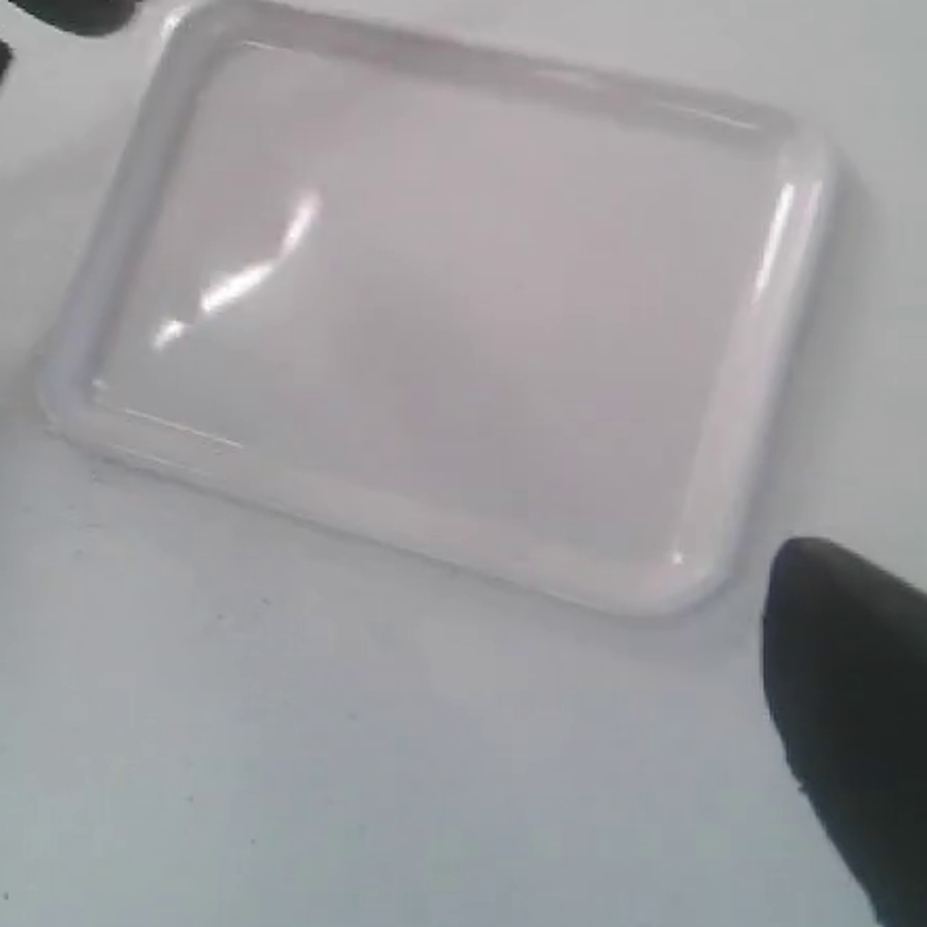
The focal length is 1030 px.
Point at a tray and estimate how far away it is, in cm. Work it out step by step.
Location: (454, 309)
Endpoints: (105, 202), (781, 385)
Size in pixels = sqrt((781 - 105)^2 + (385 - 202)^2) = 700 px
Real size: about 26.4 cm
Distance = focal length * real size / size in pixels = 1030 * 26.4 / 700 = 38.8 cm
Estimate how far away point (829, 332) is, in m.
0.375
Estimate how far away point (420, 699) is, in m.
0.355
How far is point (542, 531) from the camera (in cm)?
36.5
